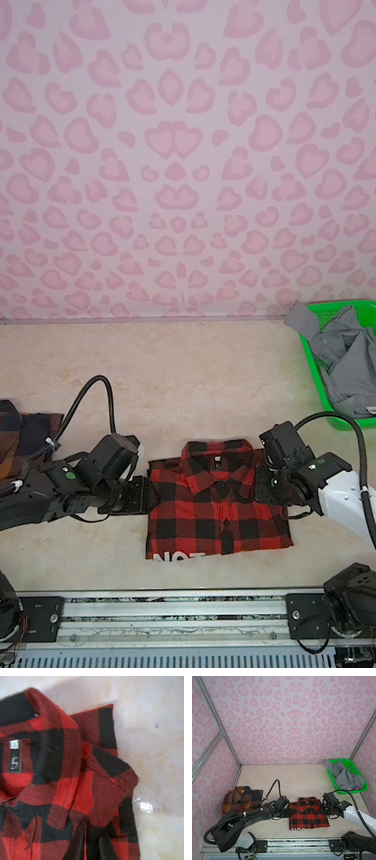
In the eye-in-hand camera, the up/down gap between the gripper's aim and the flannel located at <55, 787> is 3 centimeters up.
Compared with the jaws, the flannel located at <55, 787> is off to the left.
